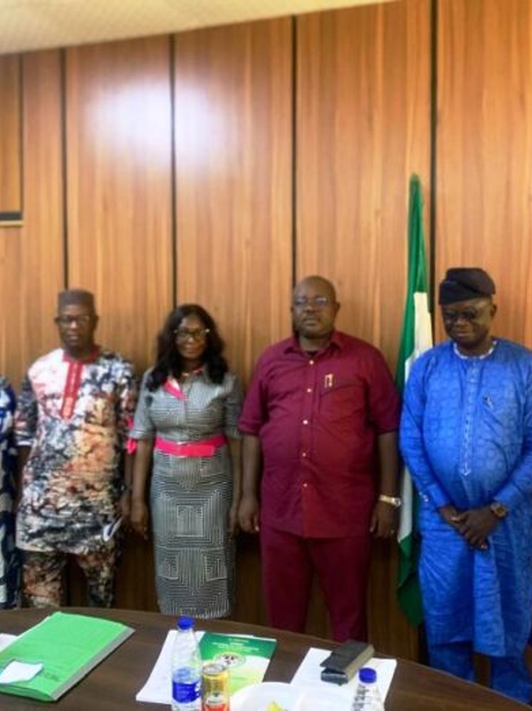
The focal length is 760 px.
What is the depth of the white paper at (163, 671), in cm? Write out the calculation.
Opposite edges: (197, 631), (161, 704)
Actual size ≈ 18.3 cm
Size in pixels = √((197 − 161)² + (704 − 631)²) = 81 px
Distance = focal length × actual size / size in pixels = 760 × 18.3 / 81 = 171.7 cm
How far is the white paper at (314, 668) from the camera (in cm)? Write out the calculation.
Opposite edges: (297, 668), (392, 681)
Actual size ≈ 21.9 cm
Size in pixels = √((392 − 297)² + (681 − 668)²) = 96 px
Distance = focal length × actual size / size in pixels = 760 × 21.9 / 96 = 173.4 cm
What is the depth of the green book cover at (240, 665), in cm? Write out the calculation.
Opposite edges: (198, 647), (276, 647)
Actual size ≈ 18.6 cm
Size in pixels = 276 − 198 = 78 px
Distance = focal length × actual size / size in pixels = 760 × 18.6 / 78 = 181.2 cm
